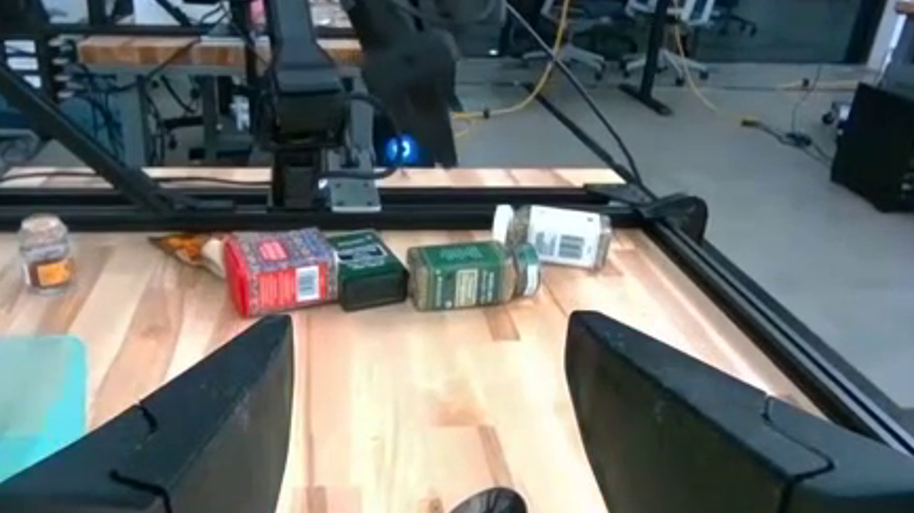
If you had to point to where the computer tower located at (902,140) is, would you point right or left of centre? right
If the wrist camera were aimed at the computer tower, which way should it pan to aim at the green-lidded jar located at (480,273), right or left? left
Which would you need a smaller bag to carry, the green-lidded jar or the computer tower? the green-lidded jar
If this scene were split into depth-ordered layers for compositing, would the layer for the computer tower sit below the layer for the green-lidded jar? yes
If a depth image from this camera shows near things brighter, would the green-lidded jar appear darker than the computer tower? no
